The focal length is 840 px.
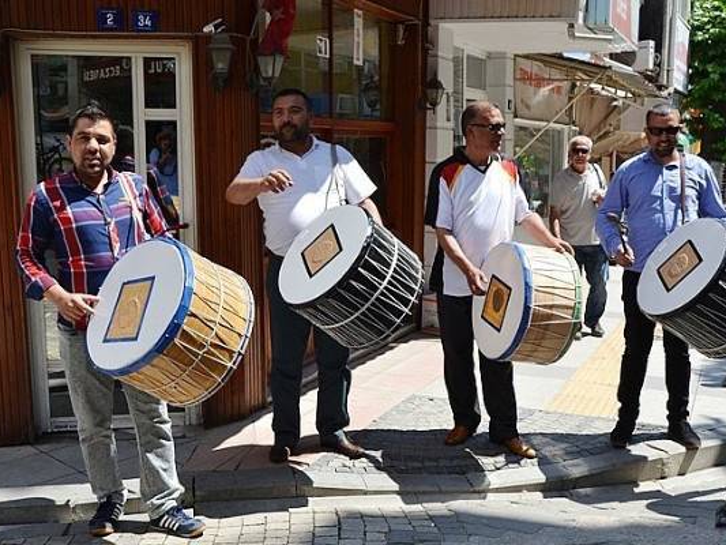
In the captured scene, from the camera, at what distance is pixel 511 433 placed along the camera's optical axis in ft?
16.0

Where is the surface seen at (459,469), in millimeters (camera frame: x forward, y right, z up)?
(4677, 539, -1098)

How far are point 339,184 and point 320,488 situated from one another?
5.32 feet

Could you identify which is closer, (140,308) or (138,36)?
(140,308)

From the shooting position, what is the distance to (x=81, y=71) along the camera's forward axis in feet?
16.2

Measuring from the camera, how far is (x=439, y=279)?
4.72 metres

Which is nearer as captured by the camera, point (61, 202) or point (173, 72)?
point (61, 202)

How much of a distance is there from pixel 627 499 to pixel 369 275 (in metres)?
2.06

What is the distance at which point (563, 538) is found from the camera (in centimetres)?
395

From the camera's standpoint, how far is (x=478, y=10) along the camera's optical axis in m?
7.69

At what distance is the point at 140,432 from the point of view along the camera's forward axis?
12.8 ft

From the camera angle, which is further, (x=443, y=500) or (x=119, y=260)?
(x=443, y=500)

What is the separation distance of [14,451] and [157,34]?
2.60 meters

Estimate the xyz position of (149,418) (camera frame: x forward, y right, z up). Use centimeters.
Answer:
(389, -99, -68)

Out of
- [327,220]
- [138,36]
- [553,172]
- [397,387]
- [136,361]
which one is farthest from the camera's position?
[553,172]

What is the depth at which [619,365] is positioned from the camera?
275 inches

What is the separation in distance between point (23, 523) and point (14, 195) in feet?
6.02

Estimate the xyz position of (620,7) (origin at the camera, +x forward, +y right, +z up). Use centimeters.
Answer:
(872, 267, 275)

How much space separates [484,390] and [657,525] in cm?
115

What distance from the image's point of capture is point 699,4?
71.9ft

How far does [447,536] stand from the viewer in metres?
4.01

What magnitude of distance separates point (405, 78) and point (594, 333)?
3.05m

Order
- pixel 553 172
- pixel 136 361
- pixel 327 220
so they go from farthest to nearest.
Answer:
1. pixel 553 172
2. pixel 327 220
3. pixel 136 361
